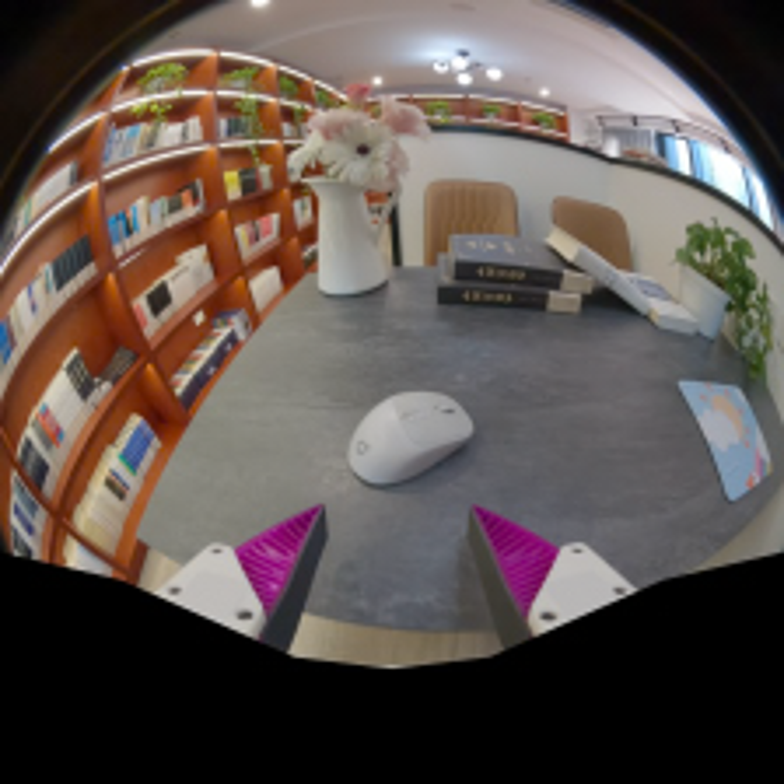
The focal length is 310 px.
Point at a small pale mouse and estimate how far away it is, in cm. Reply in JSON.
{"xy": [407, 435], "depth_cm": 22.7}
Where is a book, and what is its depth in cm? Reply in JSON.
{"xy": [449, 292], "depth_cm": 43.5}
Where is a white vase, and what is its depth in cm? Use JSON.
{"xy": [348, 257], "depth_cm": 46.4}
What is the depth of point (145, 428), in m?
1.047
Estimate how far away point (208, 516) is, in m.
0.217
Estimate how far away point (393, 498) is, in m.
0.226
